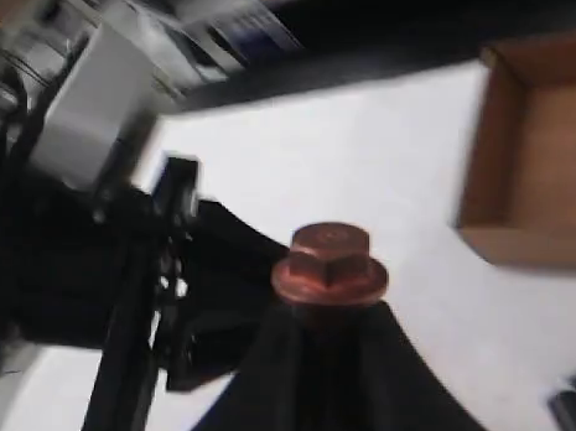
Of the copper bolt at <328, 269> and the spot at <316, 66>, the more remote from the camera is the spot at <316, 66>.
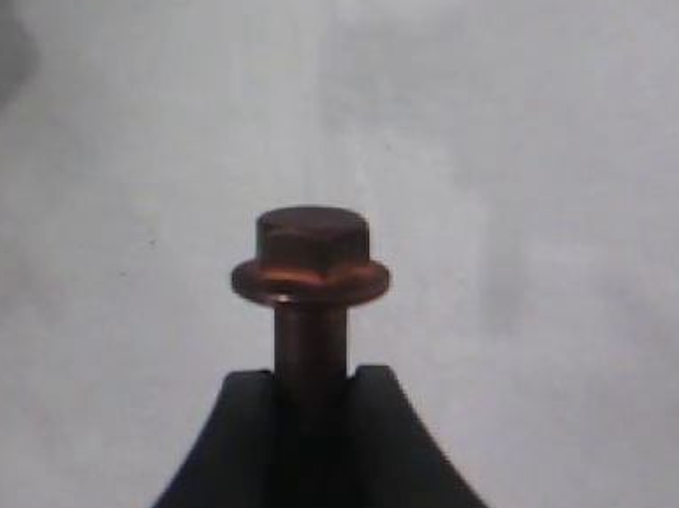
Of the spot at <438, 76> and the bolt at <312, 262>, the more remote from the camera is the spot at <438, 76>.
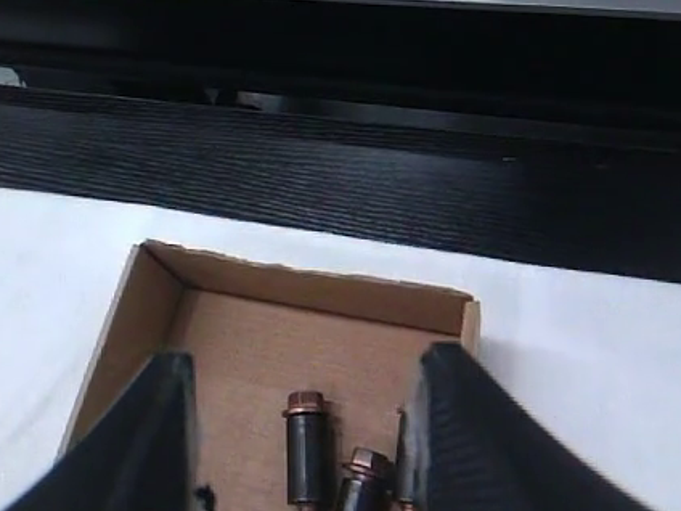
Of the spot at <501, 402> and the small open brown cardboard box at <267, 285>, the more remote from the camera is the small open brown cardboard box at <267, 285>.
